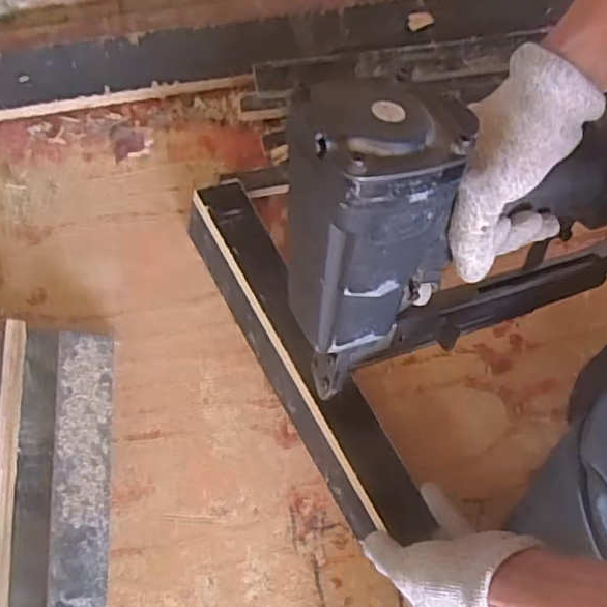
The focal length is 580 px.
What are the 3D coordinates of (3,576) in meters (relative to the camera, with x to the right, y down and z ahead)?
(-0.248, 0.228, 0.455)

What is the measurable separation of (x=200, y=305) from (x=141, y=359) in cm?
7.8

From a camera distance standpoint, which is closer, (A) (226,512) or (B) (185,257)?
(A) (226,512)

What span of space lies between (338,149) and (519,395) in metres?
0.37

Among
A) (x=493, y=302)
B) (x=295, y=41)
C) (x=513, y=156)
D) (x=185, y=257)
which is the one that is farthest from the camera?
(x=295, y=41)

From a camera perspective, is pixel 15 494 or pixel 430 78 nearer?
pixel 15 494

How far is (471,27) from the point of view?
71.1 cm

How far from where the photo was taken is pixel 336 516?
51.1 centimetres

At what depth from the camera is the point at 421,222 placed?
0.31 meters

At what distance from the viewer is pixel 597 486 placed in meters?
0.41

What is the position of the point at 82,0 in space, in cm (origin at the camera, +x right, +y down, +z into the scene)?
(-23.6, -31.1, 73.5)

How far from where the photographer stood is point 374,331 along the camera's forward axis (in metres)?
0.38

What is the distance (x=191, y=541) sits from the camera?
50.2 cm

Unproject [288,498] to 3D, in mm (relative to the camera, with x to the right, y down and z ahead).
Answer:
(-13, 185, 515)

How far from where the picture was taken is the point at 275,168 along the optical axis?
2.028 feet

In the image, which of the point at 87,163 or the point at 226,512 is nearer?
the point at 226,512

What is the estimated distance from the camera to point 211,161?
25.18 inches

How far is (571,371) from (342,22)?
17.58 inches

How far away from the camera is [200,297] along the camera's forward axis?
23.38 inches

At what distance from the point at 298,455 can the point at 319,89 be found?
33.0cm

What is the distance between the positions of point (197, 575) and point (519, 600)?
11.52 inches

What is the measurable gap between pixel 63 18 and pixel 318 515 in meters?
0.59

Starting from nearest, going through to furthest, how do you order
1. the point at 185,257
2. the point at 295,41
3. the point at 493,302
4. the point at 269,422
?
the point at 493,302
the point at 269,422
the point at 185,257
the point at 295,41
